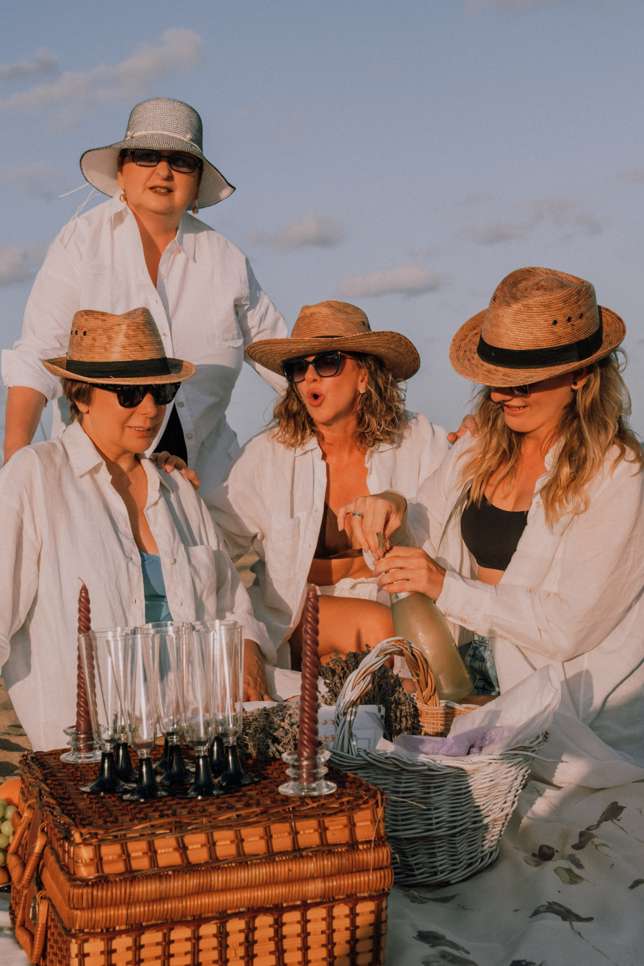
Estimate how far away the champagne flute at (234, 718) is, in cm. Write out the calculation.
Endpoints: (226, 626), (234, 788)
True size ≈ 19.8 cm
Size in pixels = √((234 − 226)² + (788 − 626)²) = 162 px
Focal length ≈ 1180 px
Distance from the camera = focal length × true size / size in pixels = 1180 × 19.8 / 162 = 144.2 cm
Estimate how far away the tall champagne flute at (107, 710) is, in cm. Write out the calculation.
Endpoints: (104, 630), (104, 793)
True size ≈ 19.6 cm
Size in pixels = 793 − 630 = 163 px
Distance from the camera = focal length × true size / size in pixels = 1180 × 19.6 / 163 = 141.9 cm
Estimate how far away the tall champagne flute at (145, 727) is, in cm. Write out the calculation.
Endpoints: (138, 634), (138, 800)
True size ≈ 19.6 cm
Size in pixels = 800 − 634 = 166 px
Distance from the camera = focal length × true size / size in pixels = 1180 × 19.6 / 166 = 139.3 cm
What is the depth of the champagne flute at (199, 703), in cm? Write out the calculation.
Endpoints: (193, 630), (204, 797)
True size ≈ 19.7 cm
Size in pixels = √((204 − 193)² + (797 − 630)²) = 167 px
Distance from the camera = focal length × true size / size in pixels = 1180 × 19.7 / 167 = 139.2 cm
